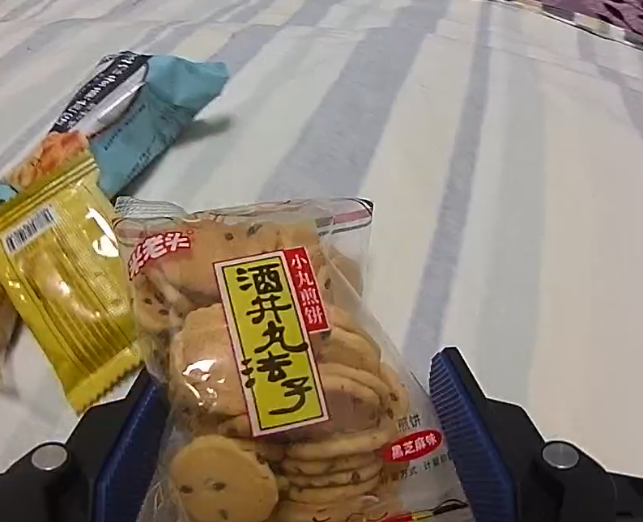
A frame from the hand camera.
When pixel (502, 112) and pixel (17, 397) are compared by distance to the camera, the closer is pixel (17, 397).
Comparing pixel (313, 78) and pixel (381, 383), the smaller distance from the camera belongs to pixel (381, 383).
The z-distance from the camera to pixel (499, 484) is 7.2 cm.
